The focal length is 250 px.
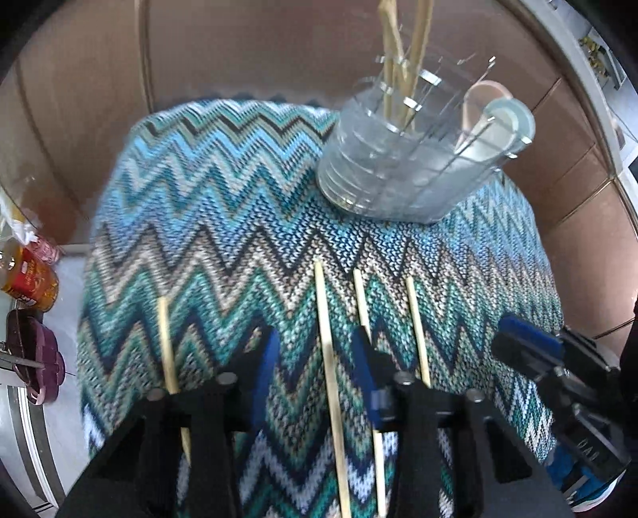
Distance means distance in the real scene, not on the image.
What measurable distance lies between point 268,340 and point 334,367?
0.062m

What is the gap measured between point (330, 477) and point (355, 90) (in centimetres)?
38.8

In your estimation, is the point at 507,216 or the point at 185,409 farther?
the point at 507,216

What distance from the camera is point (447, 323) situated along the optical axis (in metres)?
0.182

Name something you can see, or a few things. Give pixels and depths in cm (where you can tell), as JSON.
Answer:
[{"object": "zigzag-patterned cloth", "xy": [223, 207], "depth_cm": 17.4}, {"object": "pale spoon", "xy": [499, 116], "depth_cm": 12.0}, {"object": "clear plastic utensil holder", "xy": [403, 159]}]

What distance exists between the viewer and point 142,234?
14.2 cm

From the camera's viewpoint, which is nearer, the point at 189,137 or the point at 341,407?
the point at 341,407

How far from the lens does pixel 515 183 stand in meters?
0.326

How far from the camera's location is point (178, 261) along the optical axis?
148 millimetres

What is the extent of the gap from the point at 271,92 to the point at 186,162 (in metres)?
0.152

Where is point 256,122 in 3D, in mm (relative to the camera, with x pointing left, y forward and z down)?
(64, 226, -157)

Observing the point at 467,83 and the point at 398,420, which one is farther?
the point at 467,83

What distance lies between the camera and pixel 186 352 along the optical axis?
12.8cm

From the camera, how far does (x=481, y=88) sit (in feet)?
0.394

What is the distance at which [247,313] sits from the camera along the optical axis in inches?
5.86

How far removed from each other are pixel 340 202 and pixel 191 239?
0.117m

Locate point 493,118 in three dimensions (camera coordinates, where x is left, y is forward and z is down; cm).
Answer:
(-13.7, 12.5, -11.6)

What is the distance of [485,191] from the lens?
27.6cm
